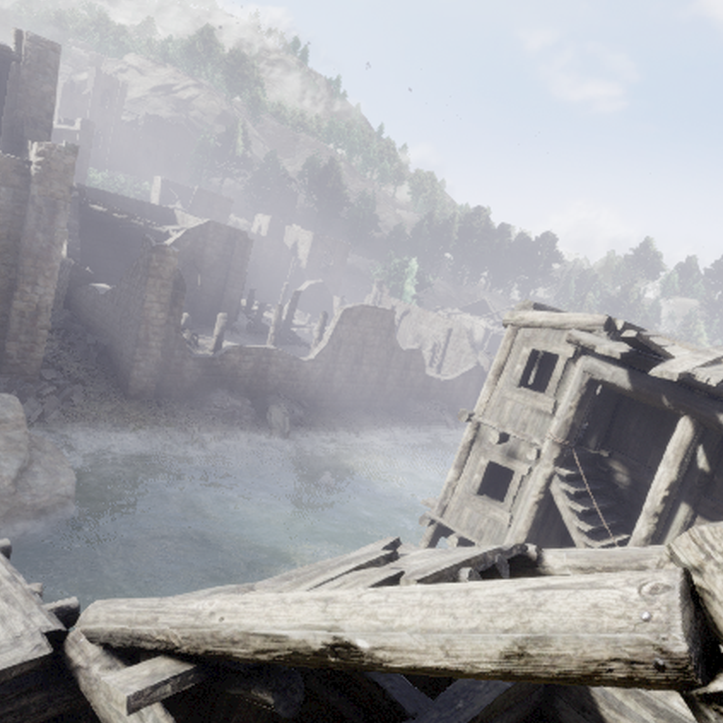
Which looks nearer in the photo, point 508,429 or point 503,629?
point 503,629

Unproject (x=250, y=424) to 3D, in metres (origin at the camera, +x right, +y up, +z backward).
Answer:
(-5.73, -3.34, -28.24)

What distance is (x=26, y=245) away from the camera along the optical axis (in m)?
20.6

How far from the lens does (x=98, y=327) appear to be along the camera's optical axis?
28558 mm

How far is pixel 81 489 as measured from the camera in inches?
738

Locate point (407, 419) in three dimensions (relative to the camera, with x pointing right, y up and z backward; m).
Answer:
(3.29, -4.21, -38.58)

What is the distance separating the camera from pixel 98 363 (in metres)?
27.1

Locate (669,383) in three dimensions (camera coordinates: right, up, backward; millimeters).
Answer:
(5829, -445, -10275)

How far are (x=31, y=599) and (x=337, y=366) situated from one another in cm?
2881

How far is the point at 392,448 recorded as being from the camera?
32.9m

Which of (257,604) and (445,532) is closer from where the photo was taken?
(257,604)

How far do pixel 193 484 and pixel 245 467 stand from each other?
3153 millimetres

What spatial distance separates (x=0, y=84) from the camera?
26.3 m

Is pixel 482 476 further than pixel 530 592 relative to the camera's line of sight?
Yes

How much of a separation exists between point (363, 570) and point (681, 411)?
7.31 meters

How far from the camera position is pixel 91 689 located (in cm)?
450

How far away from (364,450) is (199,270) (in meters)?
16.5

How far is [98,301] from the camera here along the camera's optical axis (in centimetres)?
2867

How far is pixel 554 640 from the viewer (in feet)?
7.16

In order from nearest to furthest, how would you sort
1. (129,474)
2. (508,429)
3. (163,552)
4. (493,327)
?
(508,429) < (163,552) < (129,474) < (493,327)

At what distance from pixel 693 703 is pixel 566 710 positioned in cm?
560

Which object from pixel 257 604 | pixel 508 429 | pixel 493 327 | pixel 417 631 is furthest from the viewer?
pixel 493 327

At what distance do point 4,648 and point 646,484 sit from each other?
12260 mm
